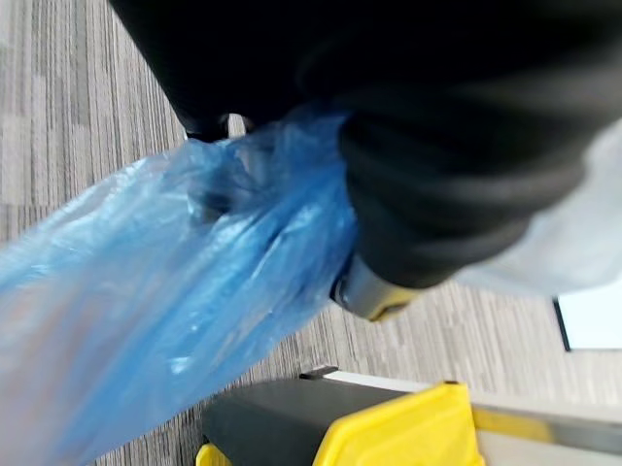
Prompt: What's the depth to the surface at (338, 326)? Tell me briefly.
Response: Depth: 0.839m.

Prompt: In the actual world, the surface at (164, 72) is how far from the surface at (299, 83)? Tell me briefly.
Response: Straight line: 0.033m.

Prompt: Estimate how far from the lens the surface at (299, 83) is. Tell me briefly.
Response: 0.065m.

